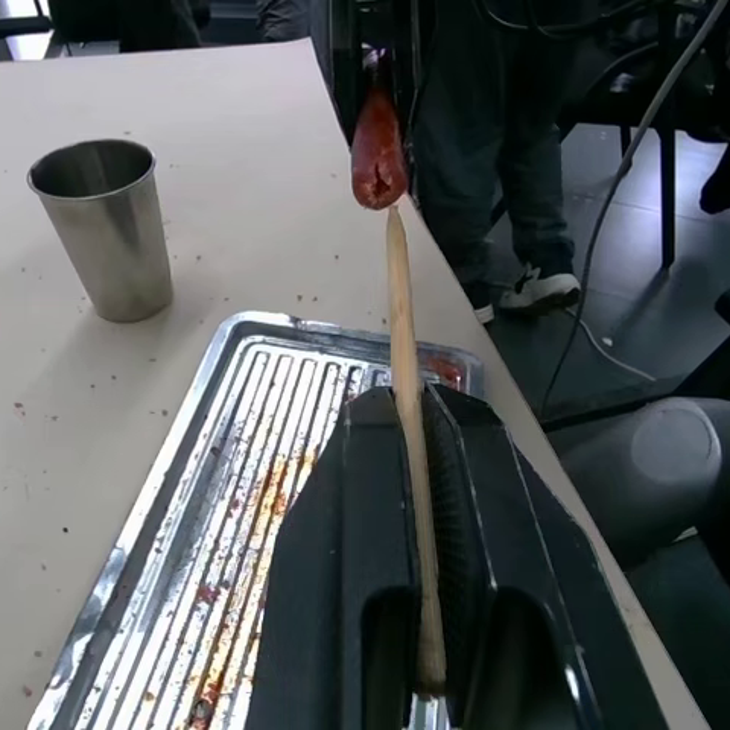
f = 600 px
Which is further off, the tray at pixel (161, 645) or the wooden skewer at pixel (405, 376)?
tray
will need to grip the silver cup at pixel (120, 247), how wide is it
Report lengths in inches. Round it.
2
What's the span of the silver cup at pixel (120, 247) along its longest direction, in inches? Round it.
4
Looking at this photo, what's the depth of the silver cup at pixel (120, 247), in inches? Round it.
12
